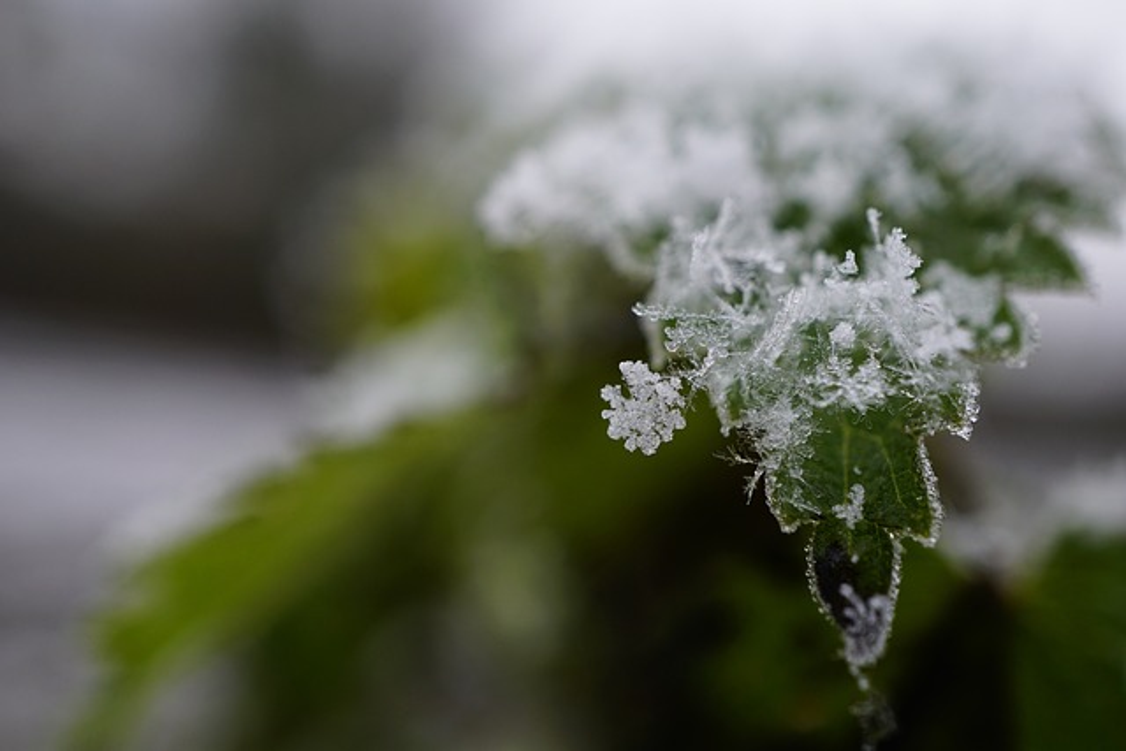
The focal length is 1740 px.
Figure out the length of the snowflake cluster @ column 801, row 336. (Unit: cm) 1.3
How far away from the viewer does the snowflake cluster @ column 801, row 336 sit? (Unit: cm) 6.9
